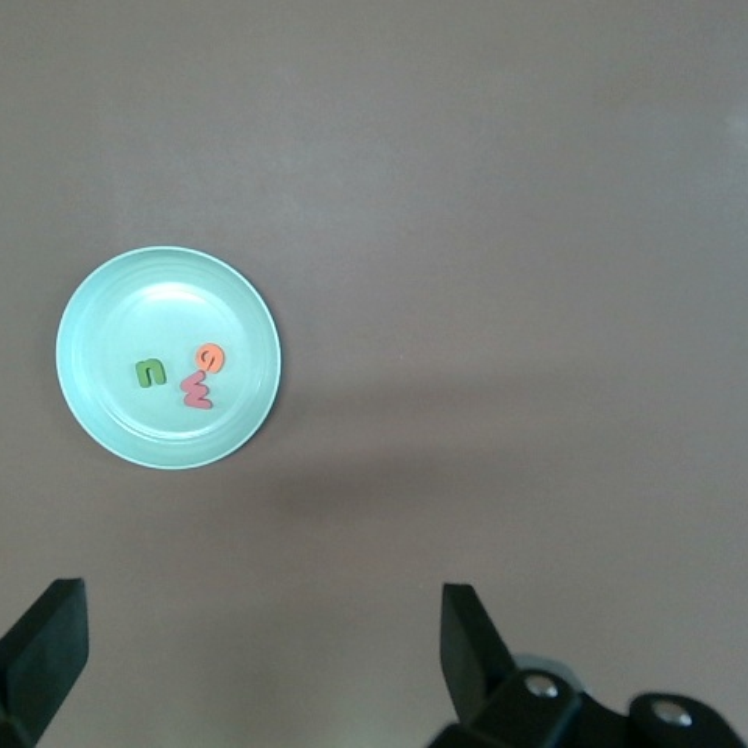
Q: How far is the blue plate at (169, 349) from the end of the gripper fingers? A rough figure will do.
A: 41 cm.
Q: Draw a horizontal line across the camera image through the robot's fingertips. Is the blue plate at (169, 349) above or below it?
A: Above.
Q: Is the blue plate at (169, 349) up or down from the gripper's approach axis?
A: Up.
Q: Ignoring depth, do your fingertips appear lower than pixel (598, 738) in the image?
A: No.
